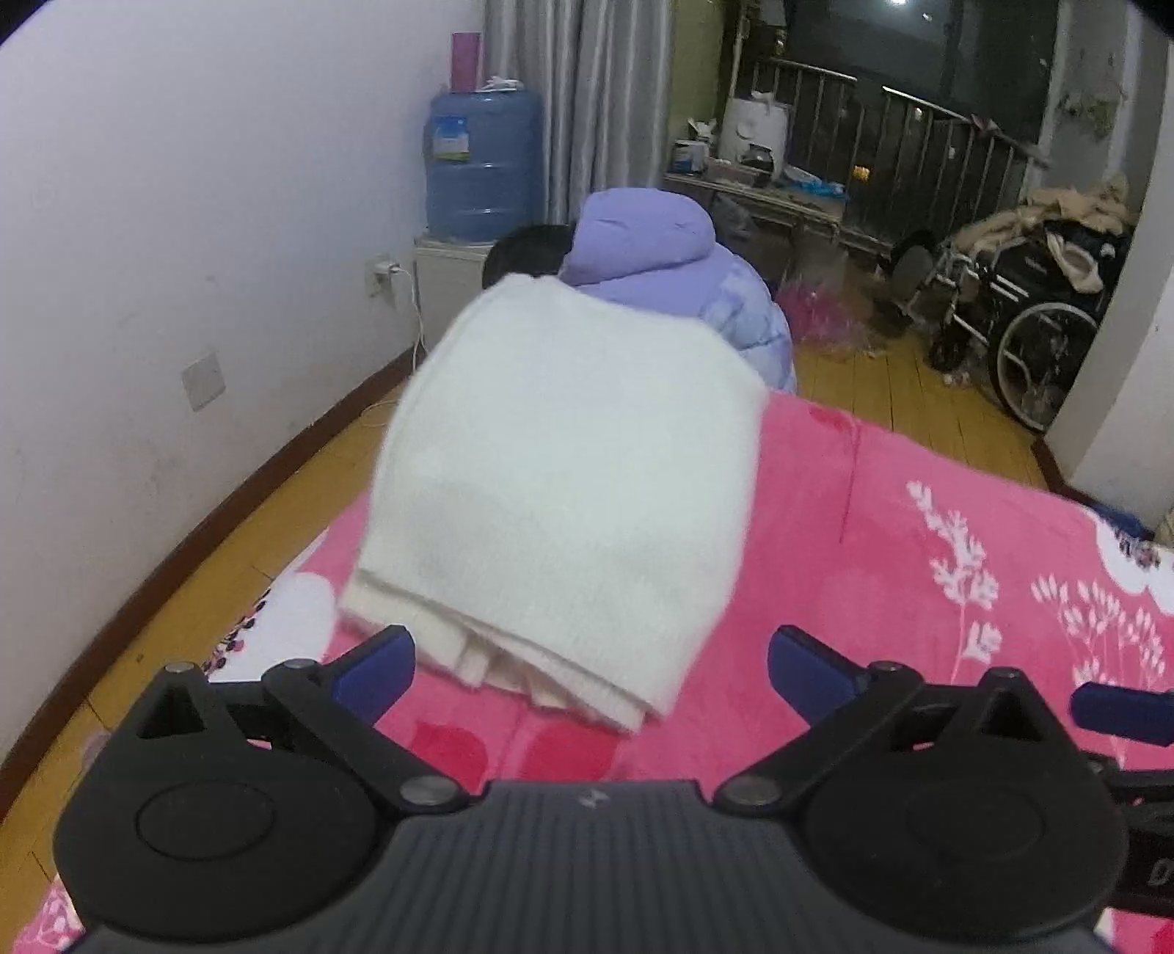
If air were blown at the wheelchair from the outside inward toward the photo's middle, which way would the wheelchair be pushed, right or left? Answer: left
If this photo were printed as a transparency, would the wheelchair appear on the right or left when viewed face-down? Answer: left
